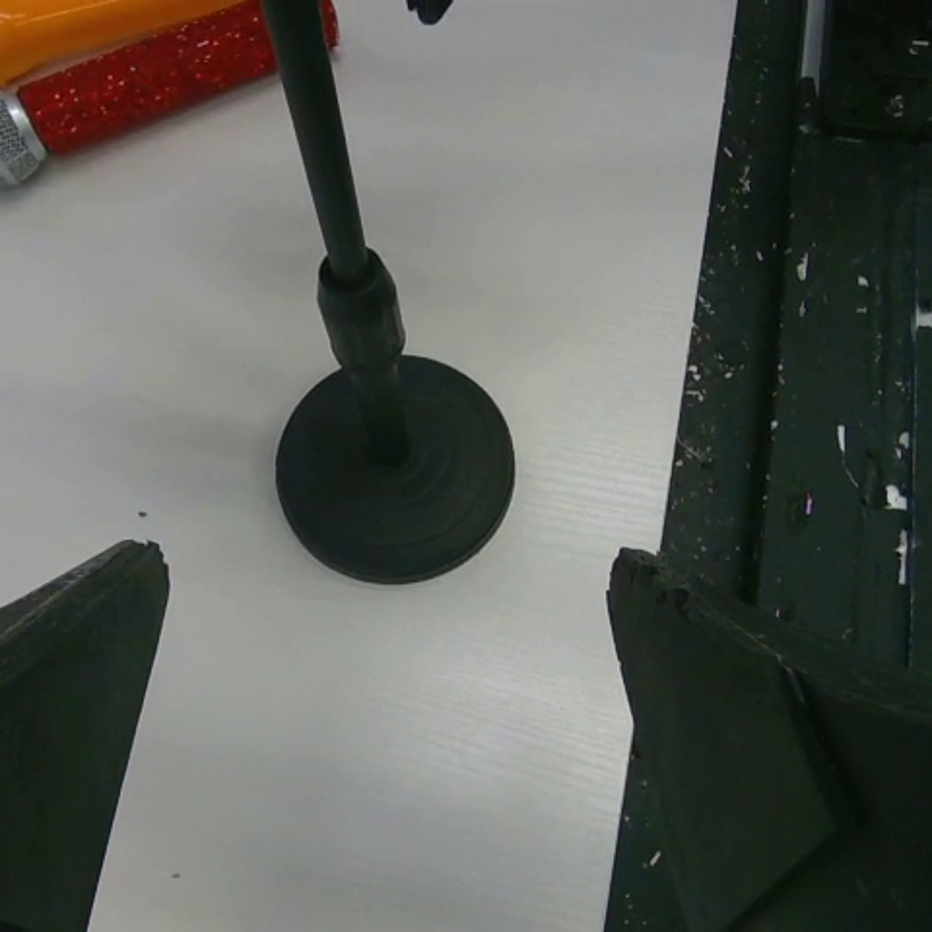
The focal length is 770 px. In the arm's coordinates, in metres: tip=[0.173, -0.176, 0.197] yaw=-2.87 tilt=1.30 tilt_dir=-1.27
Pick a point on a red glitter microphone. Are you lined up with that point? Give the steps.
Red glitter microphone: at (167, 78)
Spot straight below the gripper: (437, 692)
Error right in the image ≈ -0.140 m
Error up in the image ≈ 0.333 m
Image right, in the arm's axes = (cos(yaw), sin(yaw)) = (cos(-2.87), sin(-2.87)) = (-0.963, -0.268)
Image up, in the arm's axes = (-sin(yaw), cos(yaw)) = (0.268, -0.963)
Move = error right × image right + error up × image up = -0.140 × (-0.963, -0.268) + 0.333 × (0.268, -0.963) = (0.224, -0.283) m
Target = tip + move = (0.173, -0.176) + (0.224, -0.283) = (0.397, -0.459) m
Length of the move = √(0.224² + (-0.283)²) = 0.361 m
Lined up (within 0.02 m)? 0.361 ≥ 0.02, so no
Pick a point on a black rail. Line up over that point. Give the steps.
Black rail: at (866, 389)
Spot straight below the gripper: (437, 692)
Error right in the image ≈ 0.203 m
Error up in the image ≈ 0.130 m
Image right, in the arm's axes = (cos(yaw), sin(yaw)) = (cos(-2.87), sin(-2.87)) = (-0.963, -0.268)
Image up, in the arm's axes = (-sin(yaw), cos(yaw)) = (0.268, -0.963)
Move = error right × image right + error up × image up = 0.203 × (-0.963, -0.268) + 0.130 × (0.268, -0.963) = (-0.161, -0.180) m
Target = tip + move = (0.173, -0.176) + (-0.161, -0.180) = (0.012, -0.356) m
Length of the move = √((-0.161)² + (-0.180)²) = 0.241 m
Lined up before the move (within 0.02 m)? 0.241 ≥ 0.02, so no
